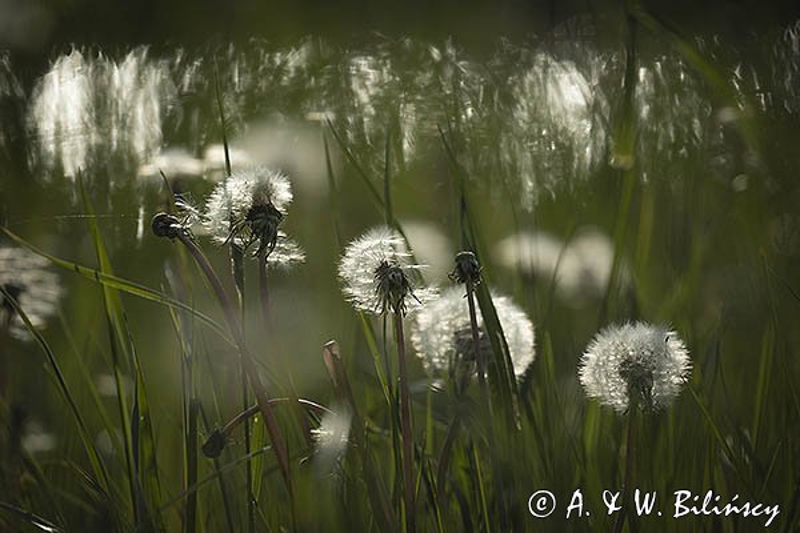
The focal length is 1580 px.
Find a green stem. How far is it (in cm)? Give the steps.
Position in the image: (478, 347)
Edge pixels: (468, 281), (490, 411)
Span in the image = sqrt((490 - 468)^2 + (411 - 281)^2) = 132 px
Actual span ≈ 4.5 cm
Depth = focal length * actual span / span in the image = 1580 * 4.5 / 132 = 53.9 cm
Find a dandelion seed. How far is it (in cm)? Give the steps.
Position in the image: (456, 335)
Edge pixels: (414, 331), (534, 335)
Span in the image = sqrt((534 - 414)^2 + (335 - 331)^2) = 120 px
Actual span ≈ 5.1 cm
Depth = focal length * actual span / span in the image = 1580 * 5.1 / 120 = 67.1 cm
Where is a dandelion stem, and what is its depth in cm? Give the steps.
Position in the image: (244, 356)
Edge pixels: (183, 231), (292, 497)
Span in the image = sqrt((292 - 183)^2 + (497 - 231)^2) = 287 px
Actual span ≈ 9.6 cm
Depth = focal length * actual span / span in the image = 1580 * 9.6 / 287 = 52.9 cm
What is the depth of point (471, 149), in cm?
80.8
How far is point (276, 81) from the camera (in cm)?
81.9
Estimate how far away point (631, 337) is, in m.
0.59
